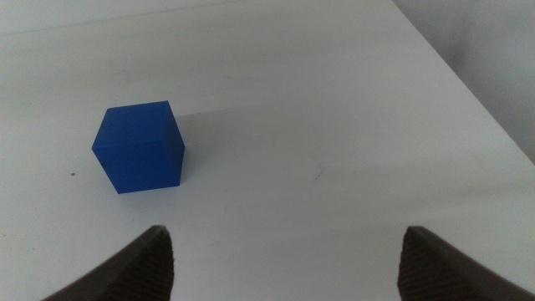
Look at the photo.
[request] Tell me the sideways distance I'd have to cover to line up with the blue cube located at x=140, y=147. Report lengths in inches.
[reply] 4.0 left
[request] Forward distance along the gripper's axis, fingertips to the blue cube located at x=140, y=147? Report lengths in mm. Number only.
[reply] 160
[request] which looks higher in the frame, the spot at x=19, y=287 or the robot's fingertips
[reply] the robot's fingertips
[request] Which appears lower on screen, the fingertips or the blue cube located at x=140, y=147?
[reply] the fingertips
